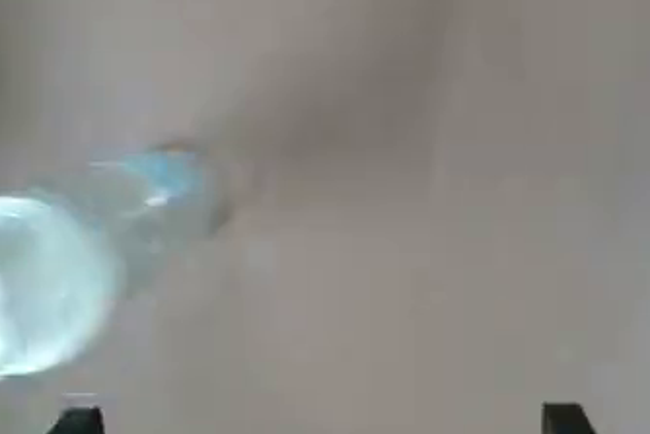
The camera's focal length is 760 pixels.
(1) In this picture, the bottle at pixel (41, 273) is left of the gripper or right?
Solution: left
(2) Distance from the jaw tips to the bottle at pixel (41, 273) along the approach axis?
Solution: 10.5 cm
